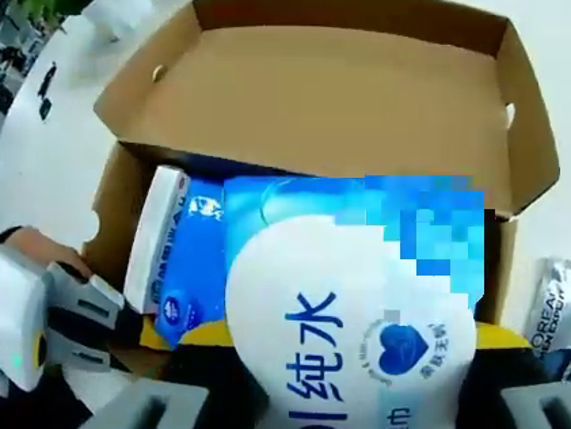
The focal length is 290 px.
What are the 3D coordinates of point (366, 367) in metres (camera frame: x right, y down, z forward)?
(0.021, 0.045, 0.072)

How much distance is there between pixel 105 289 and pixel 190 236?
8.4 centimetres

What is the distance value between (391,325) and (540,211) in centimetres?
22.4

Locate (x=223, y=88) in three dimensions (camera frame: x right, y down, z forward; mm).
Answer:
(-50, -93, 199)

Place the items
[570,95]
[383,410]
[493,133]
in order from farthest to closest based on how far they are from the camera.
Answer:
[570,95] > [493,133] > [383,410]

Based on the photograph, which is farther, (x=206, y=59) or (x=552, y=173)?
(x=206, y=59)

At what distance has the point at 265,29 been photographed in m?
0.224

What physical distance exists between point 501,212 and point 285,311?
120 millimetres

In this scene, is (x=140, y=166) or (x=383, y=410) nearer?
(x=383, y=410)

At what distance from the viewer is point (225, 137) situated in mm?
178

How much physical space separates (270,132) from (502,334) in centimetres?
16.0

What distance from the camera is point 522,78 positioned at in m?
0.114

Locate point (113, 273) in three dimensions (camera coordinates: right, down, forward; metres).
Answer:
(-0.161, 0.055, 0.226)

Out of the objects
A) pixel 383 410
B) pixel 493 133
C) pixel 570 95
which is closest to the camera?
pixel 383 410

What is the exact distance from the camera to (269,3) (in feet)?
0.680

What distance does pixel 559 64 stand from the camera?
193mm

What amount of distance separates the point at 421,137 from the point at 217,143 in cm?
12.5

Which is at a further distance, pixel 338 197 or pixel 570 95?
pixel 570 95

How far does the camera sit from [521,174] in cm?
11.1

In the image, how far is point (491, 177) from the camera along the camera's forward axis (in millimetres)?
125

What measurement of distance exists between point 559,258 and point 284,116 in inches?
10.31

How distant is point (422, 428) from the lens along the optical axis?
0.213ft

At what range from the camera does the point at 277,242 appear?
3.19 inches
